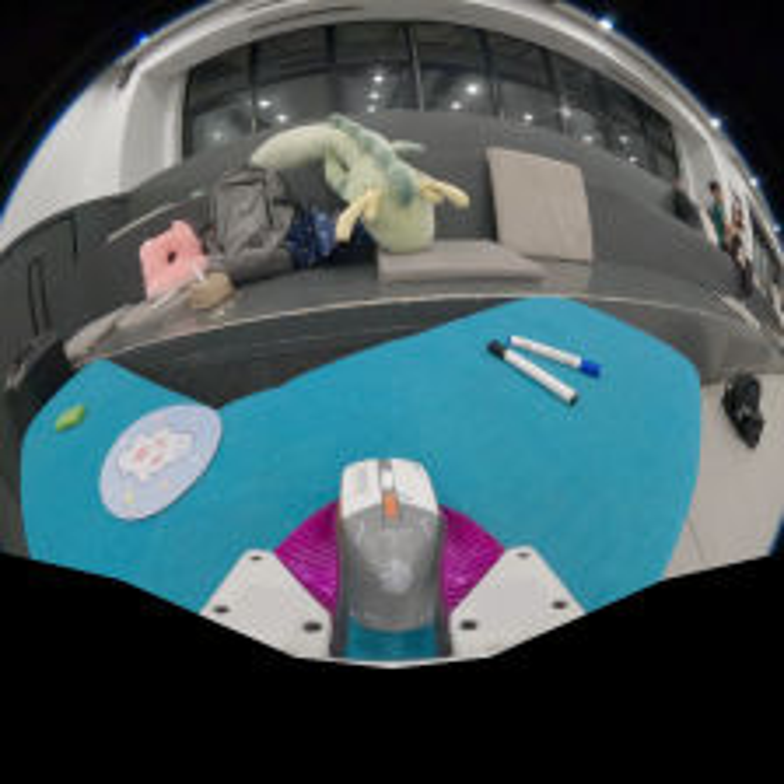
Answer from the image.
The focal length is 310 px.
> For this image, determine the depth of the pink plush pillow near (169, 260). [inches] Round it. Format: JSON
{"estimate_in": 36}
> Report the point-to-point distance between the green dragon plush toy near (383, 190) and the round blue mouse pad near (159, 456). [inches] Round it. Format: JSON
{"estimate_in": 31}
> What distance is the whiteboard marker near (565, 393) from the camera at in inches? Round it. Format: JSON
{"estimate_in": 12}
